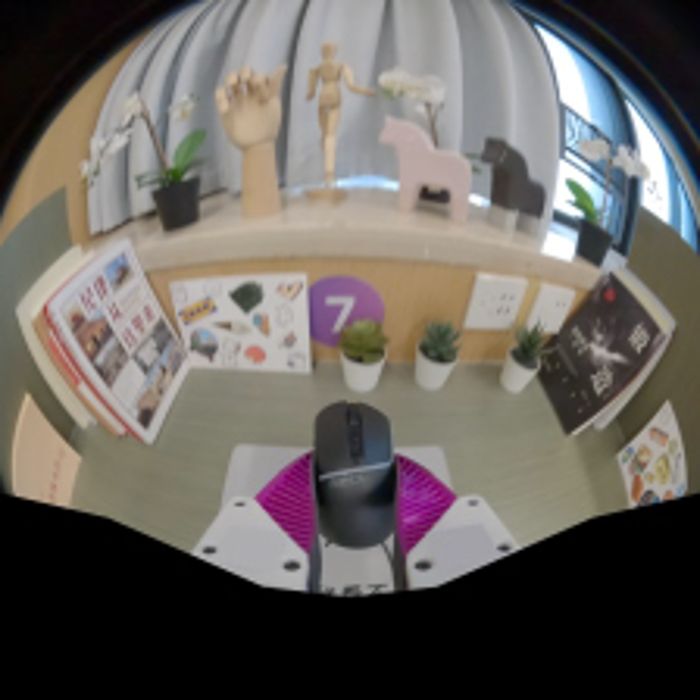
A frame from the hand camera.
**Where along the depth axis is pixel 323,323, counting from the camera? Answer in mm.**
371 millimetres.

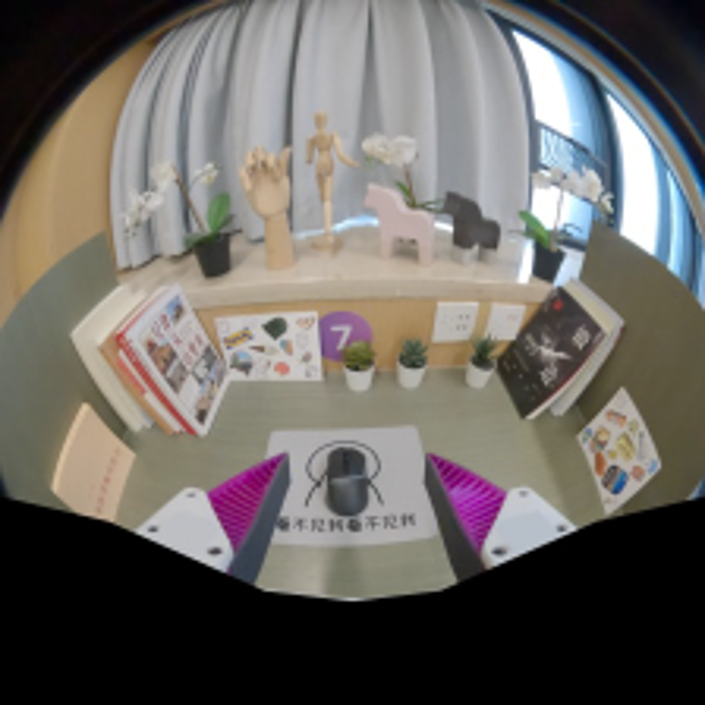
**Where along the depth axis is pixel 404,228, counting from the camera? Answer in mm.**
473 millimetres.

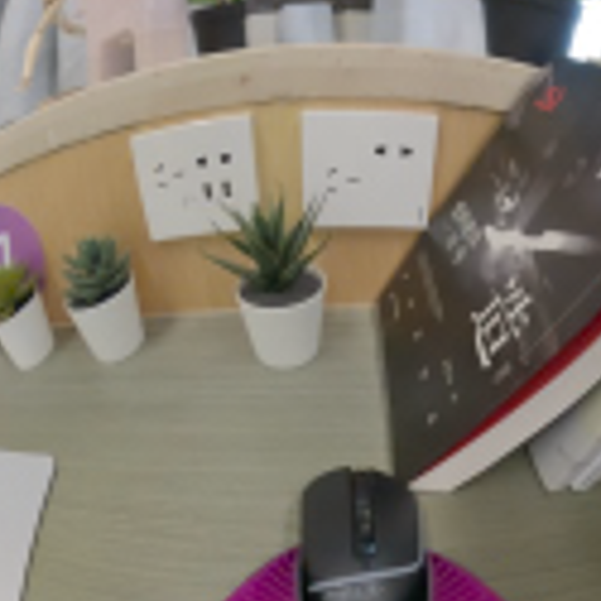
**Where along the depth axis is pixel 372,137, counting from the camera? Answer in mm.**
258 millimetres.

